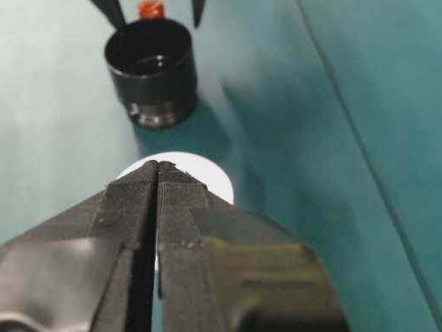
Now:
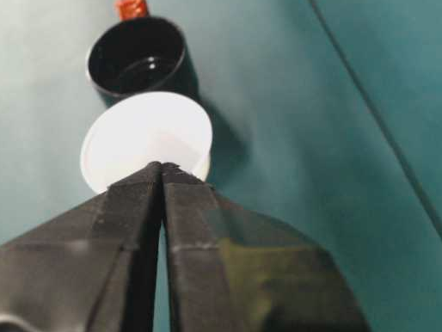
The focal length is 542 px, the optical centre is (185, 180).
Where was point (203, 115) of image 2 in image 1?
[226, 175]
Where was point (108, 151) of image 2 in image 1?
hidden
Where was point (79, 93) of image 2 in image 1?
[101, 135]
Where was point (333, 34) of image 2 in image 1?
[350, 111]
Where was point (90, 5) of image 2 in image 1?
hidden
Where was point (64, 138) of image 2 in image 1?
[82, 177]
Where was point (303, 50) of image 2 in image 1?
[320, 122]
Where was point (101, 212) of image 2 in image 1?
on the gripper
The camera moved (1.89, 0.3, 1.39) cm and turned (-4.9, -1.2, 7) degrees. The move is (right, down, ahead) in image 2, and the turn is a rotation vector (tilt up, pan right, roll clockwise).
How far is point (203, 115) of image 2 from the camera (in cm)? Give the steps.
In image 1: (226, 175)
Lens distortion: small
With the camera's turn undone = (226, 175) rotated by (4.9, 1.2, -7) degrees = (234, 123)
Shift in x = 234 − 203 = 31 px
Pixels from centre = 234 − 185 = 49 px
Depth = (focal length × move right − pixels from centre × move ahead) / shift = (542 × 1.89 − 49 × 1.39) / 31 = (1024.38 − 68.11) / 31 = 956.27 / 31 = 30.8 cm
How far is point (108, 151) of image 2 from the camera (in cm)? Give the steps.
In image 1: hidden, so can't triangulate
Depth by eye ≈ 34.8 cm
